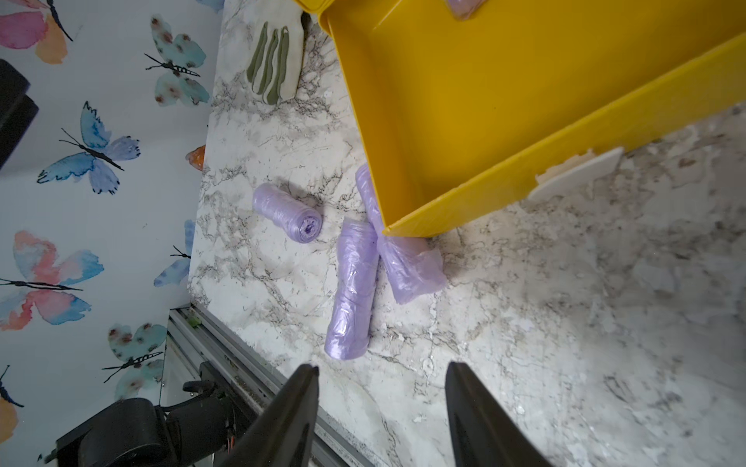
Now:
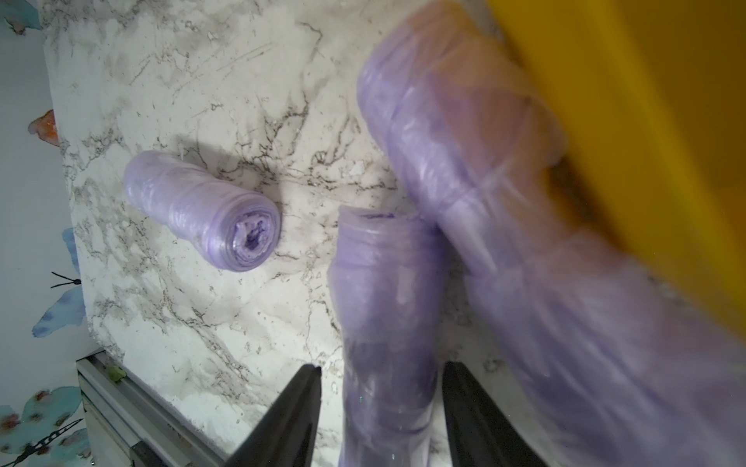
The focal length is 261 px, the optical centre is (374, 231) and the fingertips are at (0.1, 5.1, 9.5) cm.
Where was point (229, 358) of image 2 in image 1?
[280, 298]
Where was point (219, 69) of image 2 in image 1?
[306, 150]
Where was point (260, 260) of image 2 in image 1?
[310, 239]
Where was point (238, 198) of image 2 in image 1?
[306, 209]
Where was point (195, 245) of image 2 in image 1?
[283, 227]
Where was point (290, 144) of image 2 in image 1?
[332, 189]
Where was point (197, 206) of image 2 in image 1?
[289, 210]
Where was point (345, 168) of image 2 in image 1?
[353, 203]
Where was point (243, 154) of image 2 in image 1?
[310, 191]
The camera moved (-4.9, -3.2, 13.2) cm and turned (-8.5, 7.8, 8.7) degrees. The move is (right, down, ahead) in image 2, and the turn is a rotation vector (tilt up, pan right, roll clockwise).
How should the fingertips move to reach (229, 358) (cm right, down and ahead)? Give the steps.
In image 1: (280, 298)
Lens distortion: small
With the camera's turn undone = (280, 298) rotated by (8.5, -7.8, -8.7) degrees = (250, 277)
Disparity in y = 277 - 358 = -81 px
Pixels from centre = 277 - 231 = 46 px
Depth = (focal length * move down - pixels from centre * move ahead) / disparity = (261 * (-3.2) - 46 * 13.2) / (-81) = (-835.2 - 607.2) / (-81) = -1442.4 / (-81) = 17.8 cm
Right of the camera: about -10.0 cm
Down from the camera: about 8.1 cm
From the fingertips = (right, down, depth) - fingertips = (-10.0, 8.1, 17.8) - (0.1, 5.1, 9.5) = (-10.1, 3.0, 8.3) cm
If I closed now, would that point be between the fingertips? no
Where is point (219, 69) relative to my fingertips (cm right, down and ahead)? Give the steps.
In image 1: (306, 150)
Lens distortion: small
With the camera's turn undone = (306, 150) rotated by (8.5, -7.8, -8.7) degrees = (245, 115)
Disparity in y = 115 - 69 = 46 px
Pixels from centre = 115 - 231 = -116 px
Depth = (focal length * move down - pixels from centre * move ahead) / disparity = (261 * (-3.2) - (-116) * 13.2) / 46 = (-835.2 - (-1531.2)) / 46 = 696 / 46 = 15.1 cm
Right of the camera: about -9.0 cm
Down from the camera: about -8.8 cm
From the fingertips = (right, down, depth) - fingertips = (-9.0, -8.8, 15.1) - (0.1, 5.1, 9.5) = (-9.1, -13.9, 5.6) cm
If I closed now, would that point be between the fingertips? no
